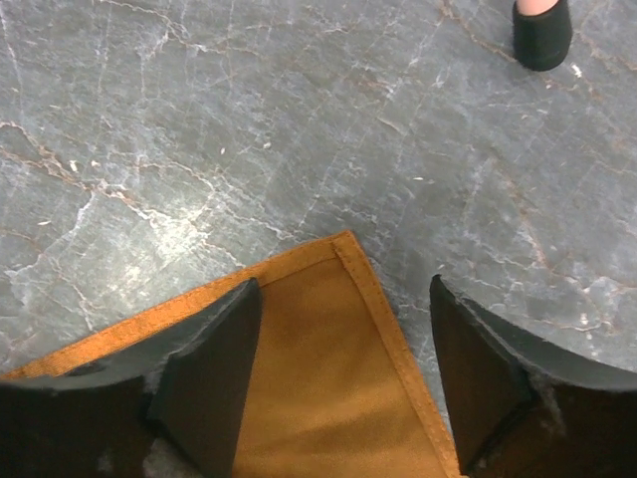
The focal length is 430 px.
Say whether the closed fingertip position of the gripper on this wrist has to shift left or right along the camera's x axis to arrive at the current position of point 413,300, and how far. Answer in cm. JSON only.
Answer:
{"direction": "right", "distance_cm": 2.7}

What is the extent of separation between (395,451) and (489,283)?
72 millimetres

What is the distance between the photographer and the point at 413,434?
158mm

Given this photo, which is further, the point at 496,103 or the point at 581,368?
the point at 496,103

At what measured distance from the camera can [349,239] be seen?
0.517 ft

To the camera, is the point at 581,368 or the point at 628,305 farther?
the point at 628,305

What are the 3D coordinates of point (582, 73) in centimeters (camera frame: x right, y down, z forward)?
(10.6, -6.6, 16.4)

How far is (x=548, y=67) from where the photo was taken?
15.4 cm

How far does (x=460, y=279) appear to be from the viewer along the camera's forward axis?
160 millimetres

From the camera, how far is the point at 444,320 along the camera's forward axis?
128 millimetres

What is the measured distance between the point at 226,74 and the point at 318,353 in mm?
106

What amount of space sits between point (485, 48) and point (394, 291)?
0.329 ft

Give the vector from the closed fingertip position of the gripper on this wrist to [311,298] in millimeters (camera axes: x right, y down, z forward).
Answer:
(-12, 4, 8)

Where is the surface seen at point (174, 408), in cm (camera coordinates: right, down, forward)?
(-2.6, 3.0, 7.9)

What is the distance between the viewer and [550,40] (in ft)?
0.47

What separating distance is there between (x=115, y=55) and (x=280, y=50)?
0.06 m

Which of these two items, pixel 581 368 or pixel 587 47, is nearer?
pixel 581 368

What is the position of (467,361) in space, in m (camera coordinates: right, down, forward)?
(0.037, 0.030, 0.103)

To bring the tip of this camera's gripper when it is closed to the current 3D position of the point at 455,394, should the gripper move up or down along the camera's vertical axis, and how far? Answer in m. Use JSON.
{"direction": "down", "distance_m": 0.026}

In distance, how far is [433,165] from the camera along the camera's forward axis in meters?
0.16

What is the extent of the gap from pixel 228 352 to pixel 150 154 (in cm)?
8.2

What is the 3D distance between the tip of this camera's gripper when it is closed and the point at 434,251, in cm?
3.8

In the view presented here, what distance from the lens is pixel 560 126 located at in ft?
0.53

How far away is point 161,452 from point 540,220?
15.0 cm

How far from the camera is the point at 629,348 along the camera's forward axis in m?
0.16
